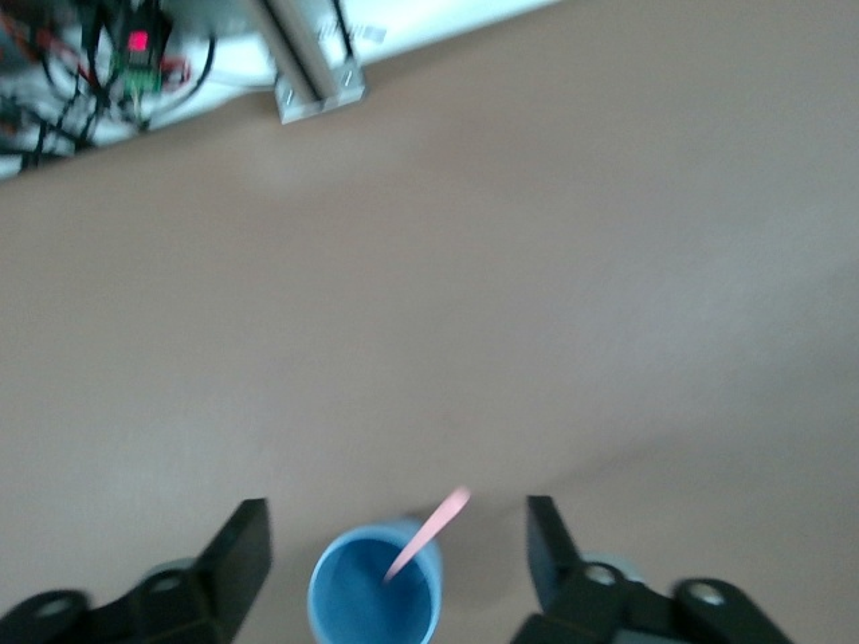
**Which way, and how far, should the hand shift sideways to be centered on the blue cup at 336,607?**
1.9 in to the left

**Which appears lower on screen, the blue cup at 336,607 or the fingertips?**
the blue cup at 336,607

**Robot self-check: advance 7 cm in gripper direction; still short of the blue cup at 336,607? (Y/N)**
Y

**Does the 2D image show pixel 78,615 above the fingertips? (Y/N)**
N

